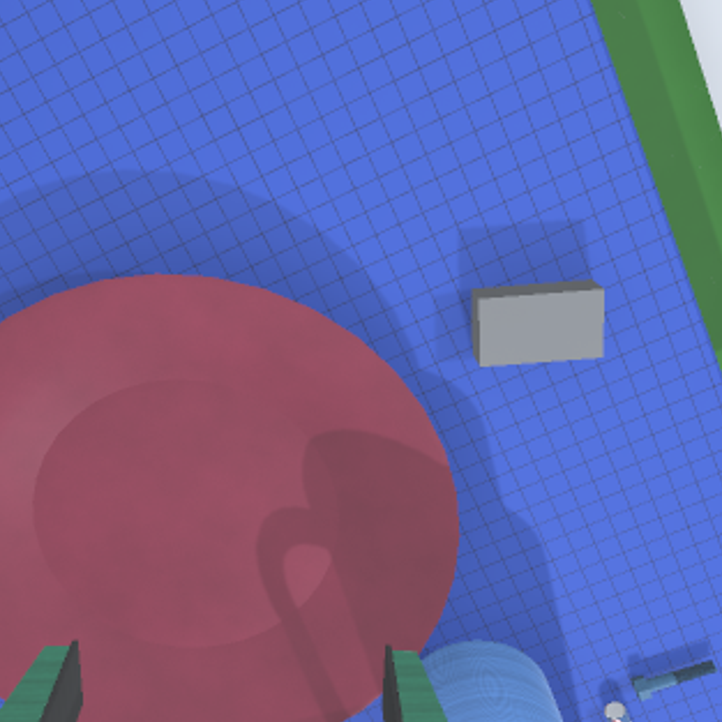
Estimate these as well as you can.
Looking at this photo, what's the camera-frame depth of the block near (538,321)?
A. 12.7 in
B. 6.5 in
A. 12.7 in
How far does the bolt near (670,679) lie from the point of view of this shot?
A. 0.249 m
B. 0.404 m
B. 0.404 m
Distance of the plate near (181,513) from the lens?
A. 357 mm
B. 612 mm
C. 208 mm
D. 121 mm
A. 357 mm
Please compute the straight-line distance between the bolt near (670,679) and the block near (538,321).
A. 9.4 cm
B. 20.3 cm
B. 20.3 cm
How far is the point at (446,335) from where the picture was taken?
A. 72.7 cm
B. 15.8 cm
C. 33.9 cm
C. 33.9 cm
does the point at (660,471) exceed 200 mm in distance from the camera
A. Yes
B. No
A. Yes
